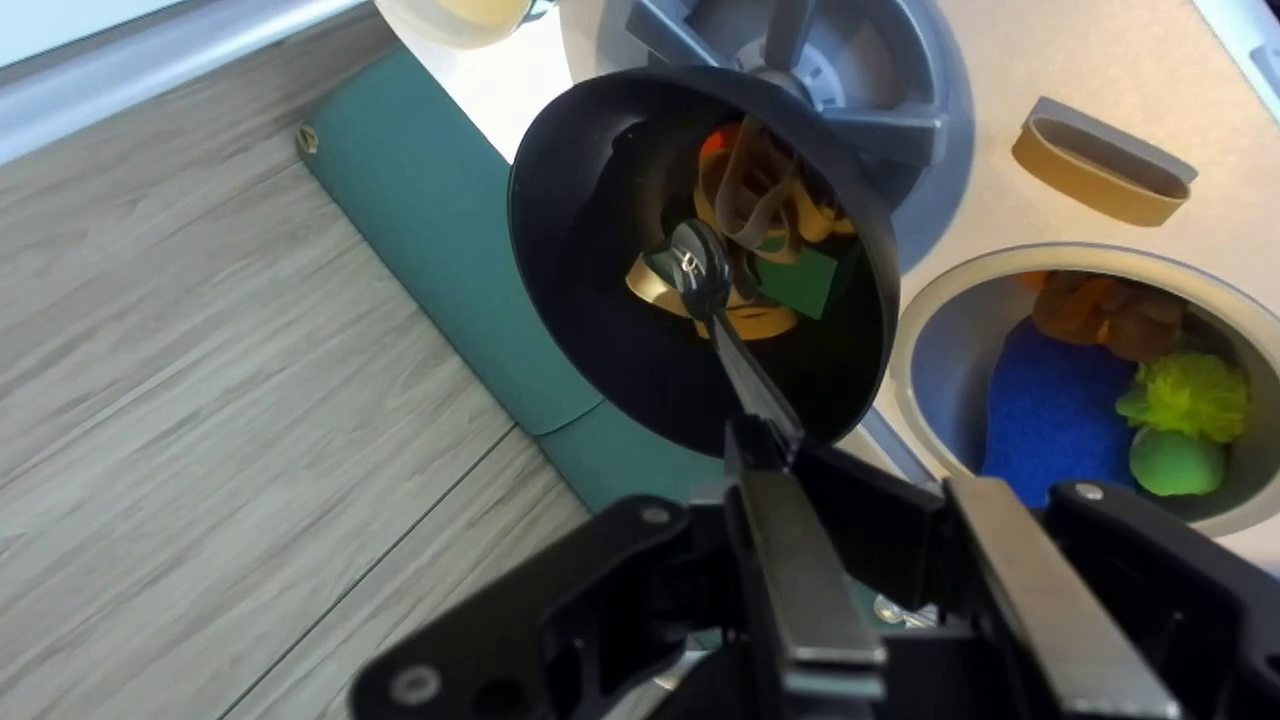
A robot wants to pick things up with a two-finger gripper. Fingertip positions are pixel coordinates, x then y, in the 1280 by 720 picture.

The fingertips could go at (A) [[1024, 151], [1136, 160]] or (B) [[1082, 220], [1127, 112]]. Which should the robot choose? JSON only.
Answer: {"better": "B", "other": "too_narrow"}

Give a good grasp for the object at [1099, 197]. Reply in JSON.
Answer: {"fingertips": [[1065, 205], [1131, 122]]}

